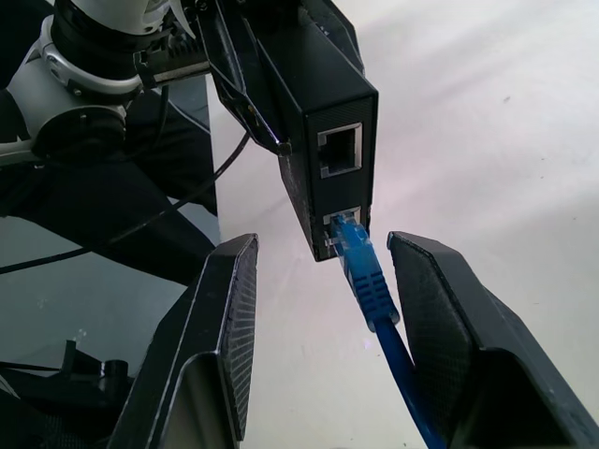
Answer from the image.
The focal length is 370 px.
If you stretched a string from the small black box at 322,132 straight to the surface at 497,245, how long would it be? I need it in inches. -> 6.3
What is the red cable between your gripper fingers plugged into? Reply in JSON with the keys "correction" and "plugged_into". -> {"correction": "The cable is blue, not red.", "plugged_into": "a port on a black box"}
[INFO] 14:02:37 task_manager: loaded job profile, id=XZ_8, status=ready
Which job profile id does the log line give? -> The job profile id is XZ_8.
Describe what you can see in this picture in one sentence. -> A blue network cable between two dark gripper fingers is plugged into the lower of two ports on a black box held by another robot gripper, above a pale surface.
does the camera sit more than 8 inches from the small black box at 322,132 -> no
